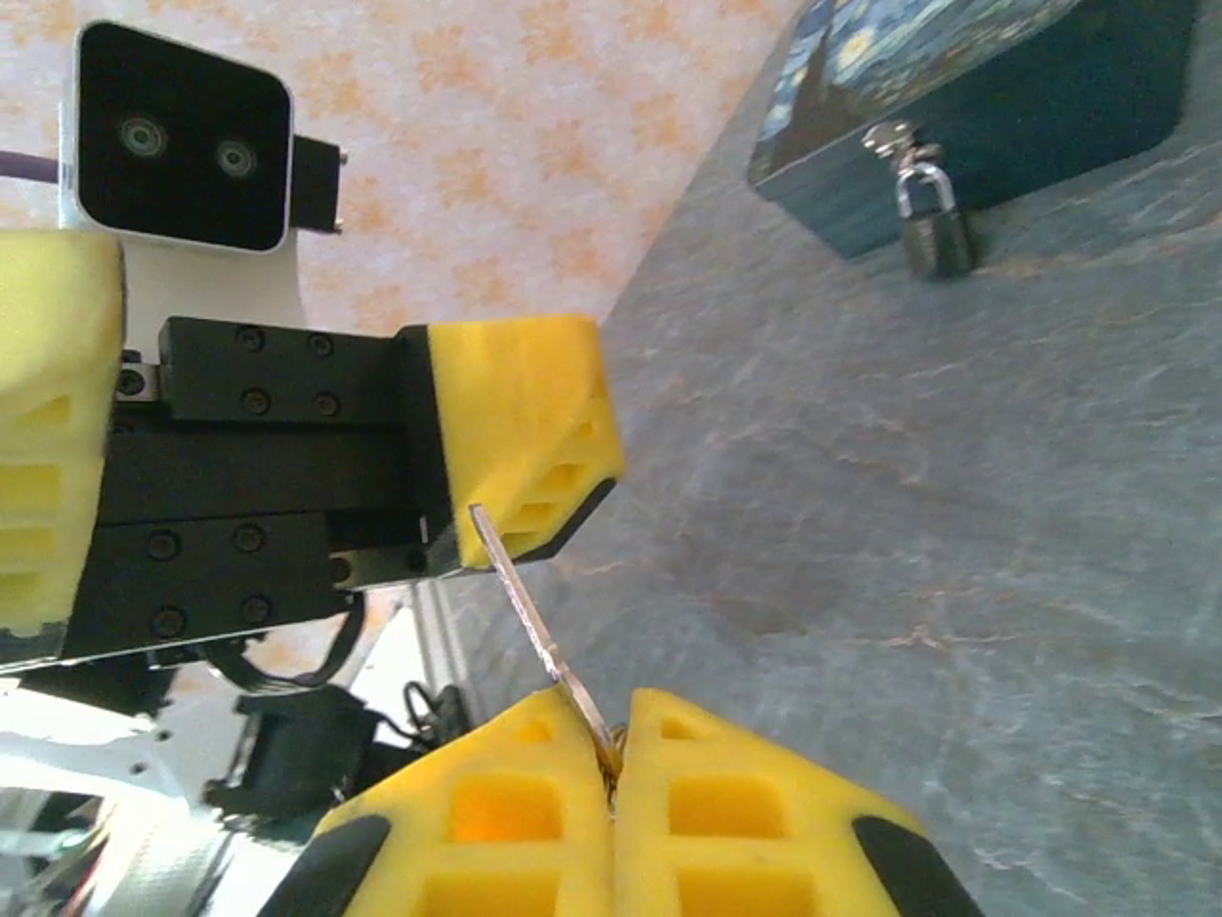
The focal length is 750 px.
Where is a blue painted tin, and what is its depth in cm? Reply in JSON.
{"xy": [993, 79], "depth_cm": 28.3}
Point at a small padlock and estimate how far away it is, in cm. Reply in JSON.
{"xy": [930, 218], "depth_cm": 33.0}
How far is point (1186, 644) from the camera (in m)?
0.209
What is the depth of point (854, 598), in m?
0.310
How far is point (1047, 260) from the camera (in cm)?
30.6
